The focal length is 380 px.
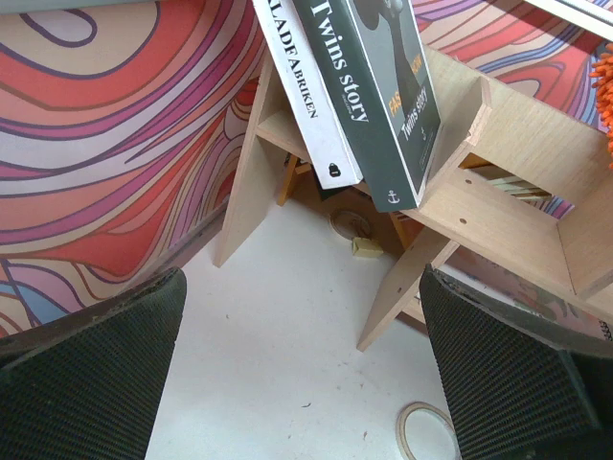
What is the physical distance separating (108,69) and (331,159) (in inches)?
8.31

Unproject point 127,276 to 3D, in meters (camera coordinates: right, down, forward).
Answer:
(-0.257, 0.068, 0.539)

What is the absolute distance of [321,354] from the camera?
1.712 ft

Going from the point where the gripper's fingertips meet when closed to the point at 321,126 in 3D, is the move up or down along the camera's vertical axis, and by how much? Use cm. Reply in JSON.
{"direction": "up", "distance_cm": 10.6}

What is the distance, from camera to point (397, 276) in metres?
0.553

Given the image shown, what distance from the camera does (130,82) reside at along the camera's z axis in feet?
1.173

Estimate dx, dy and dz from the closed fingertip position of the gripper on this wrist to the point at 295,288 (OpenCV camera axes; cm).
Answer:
(-1.6, 7.5, 43.7)

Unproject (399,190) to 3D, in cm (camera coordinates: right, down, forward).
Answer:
(8.4, -3.5, 34.0)

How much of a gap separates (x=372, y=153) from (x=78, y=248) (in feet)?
1.095

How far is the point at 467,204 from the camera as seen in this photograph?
433 mm

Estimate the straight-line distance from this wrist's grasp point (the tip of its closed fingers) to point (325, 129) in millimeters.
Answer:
202

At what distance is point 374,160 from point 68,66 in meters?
0.257

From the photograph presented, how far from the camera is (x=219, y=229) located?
0.664 meters

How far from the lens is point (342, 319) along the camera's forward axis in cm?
57.5

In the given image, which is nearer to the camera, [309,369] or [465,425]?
[465,425]

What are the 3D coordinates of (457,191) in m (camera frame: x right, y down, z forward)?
(0.179, -0.045, 0.447)

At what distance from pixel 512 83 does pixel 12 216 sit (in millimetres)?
748

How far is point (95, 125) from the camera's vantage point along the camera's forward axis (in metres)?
0.347

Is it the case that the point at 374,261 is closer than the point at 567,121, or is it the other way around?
the point at 567,121

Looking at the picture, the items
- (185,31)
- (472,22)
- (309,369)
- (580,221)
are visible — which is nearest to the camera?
(185,31)

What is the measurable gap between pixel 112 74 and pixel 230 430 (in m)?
0.382

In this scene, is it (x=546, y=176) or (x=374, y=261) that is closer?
(x=546, y=176)

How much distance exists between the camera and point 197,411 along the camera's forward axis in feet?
1.376

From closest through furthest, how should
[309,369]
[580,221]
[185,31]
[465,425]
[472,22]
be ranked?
1. [465,425]
2. [185,31]
3. [580,221]
4. [309,369]
5. [472,22]

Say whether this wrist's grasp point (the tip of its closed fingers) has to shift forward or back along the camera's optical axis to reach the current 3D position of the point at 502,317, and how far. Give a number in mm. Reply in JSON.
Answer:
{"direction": "back", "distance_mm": 58}

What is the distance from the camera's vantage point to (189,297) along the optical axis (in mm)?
517

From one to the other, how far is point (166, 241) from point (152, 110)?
9.50 inches
